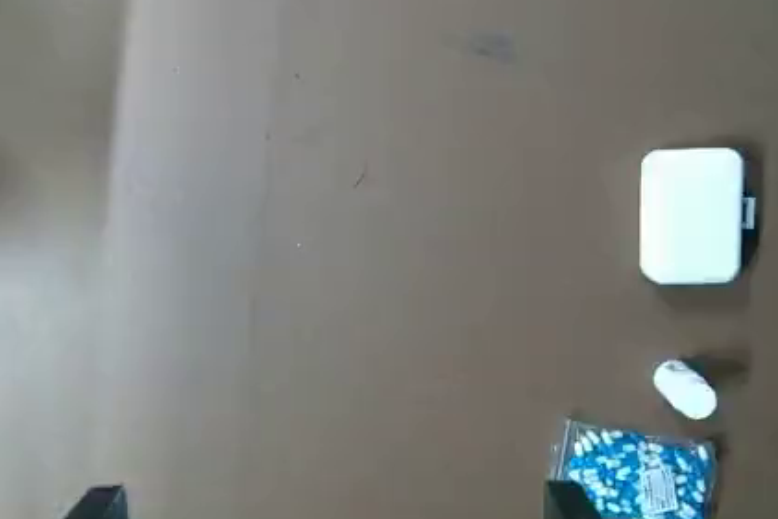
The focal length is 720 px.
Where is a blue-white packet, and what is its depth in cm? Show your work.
Location: (647, 481)
Opposite edges: (553, 464), (714, 490)
Apparent size = sqrt((714 - 553)**2 + (490 - 464)**2) = 163 px
Actual size ~ 14.1 cm
Distance from the camera = focal length * actual size / apparent size = 720 * 14.1 / 163 = 62.3 cm
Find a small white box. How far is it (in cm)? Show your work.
Location: (693, 189)
Opposite edges: (694, 148), (694, 283)
Apparent size = 283 - 148 = 135 px
Actual size ~ 10.7 cm
Distance from the camera = focal length * actual size / apparent size = 720 * 10.7 / 135 = 57.1 cm
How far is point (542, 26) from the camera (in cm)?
58.0
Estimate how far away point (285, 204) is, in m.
0.607
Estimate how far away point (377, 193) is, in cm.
60.4
